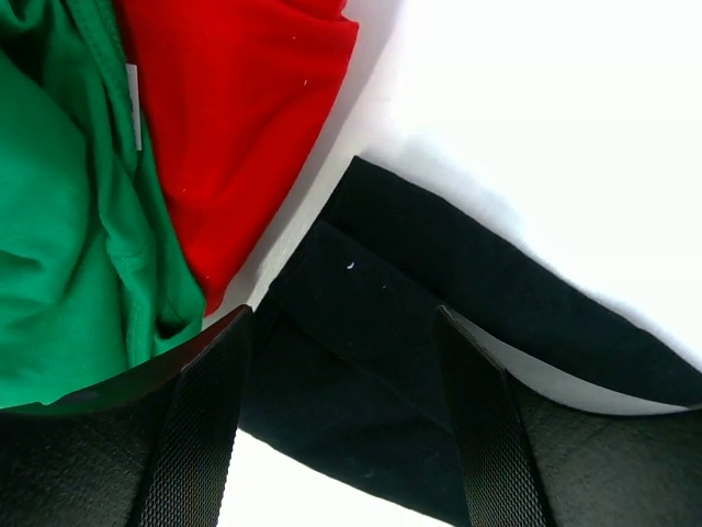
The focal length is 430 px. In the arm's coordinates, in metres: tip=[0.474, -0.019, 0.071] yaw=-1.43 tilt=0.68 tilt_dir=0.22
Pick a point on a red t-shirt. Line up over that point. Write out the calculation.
Red t-shirt: at (242, 122)
Going straight down, the gripper lands at: (347, 295)
Offset right in the picture ≈ -0.037 m
Offset up in the picture ≈ 0.067 m
Picture right, in the arm's axes = (cos(yaw), sin(yaw)) = (cos(-1.43), sin(-1.43)) = (0.140, -0.990)
Picture up, in the arm's axes = (-sin(yaw), cos(yaw)) = (0.990, 0.140)
Move = offset right × picture right + offset up × picture up = -0.037 × (0.140, -0.990) + 0.067 × (0.990, 0.140) = (0.061, 0.046) m
Target = tip + move = (0.474, -0.019) + (0.061, 0.046) = (0.535, 0.027) m
Length of the move = √(0.061² + 0.046²) = 0.076 m
Lined up before the move (within 0.02 m)? 0.076 ≥ 0.02, so no
